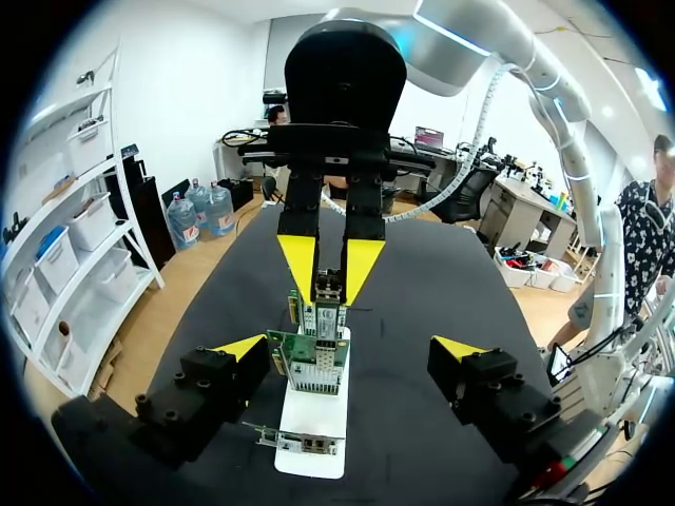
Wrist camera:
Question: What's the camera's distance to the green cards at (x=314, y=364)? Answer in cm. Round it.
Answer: 18 centimeters

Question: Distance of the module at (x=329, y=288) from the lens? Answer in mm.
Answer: 119 millimeters

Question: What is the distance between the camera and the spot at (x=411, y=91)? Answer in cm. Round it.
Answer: 214 centimeters

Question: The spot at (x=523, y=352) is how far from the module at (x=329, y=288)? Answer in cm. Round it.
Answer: 43 centimeters

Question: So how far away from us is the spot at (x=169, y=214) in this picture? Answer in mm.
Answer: 1411 millimeters

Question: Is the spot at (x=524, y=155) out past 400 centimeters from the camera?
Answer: no

